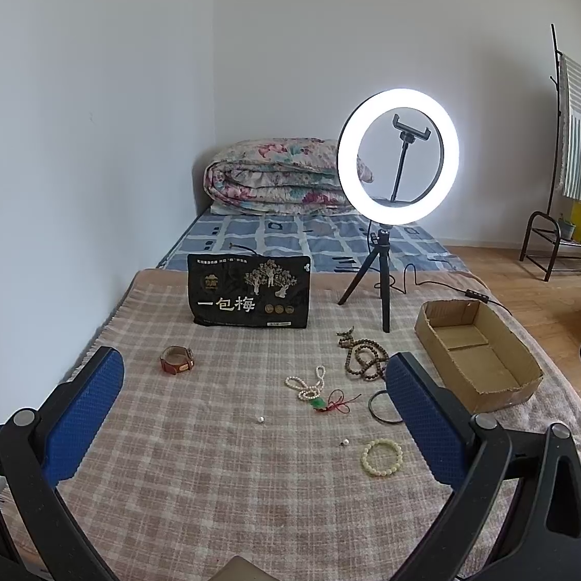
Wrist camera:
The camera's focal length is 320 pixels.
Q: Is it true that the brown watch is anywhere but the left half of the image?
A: no
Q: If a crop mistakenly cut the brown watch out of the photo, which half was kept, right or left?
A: right
